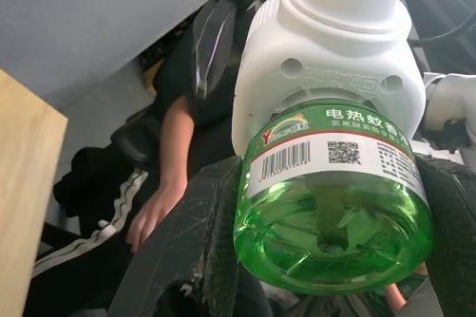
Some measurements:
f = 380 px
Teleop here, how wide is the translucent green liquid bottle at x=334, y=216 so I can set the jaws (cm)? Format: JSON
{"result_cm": 3.8}
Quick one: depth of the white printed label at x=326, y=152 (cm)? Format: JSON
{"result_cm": 7.2}
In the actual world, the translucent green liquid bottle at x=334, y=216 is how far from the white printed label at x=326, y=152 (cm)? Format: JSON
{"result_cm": 1.4}
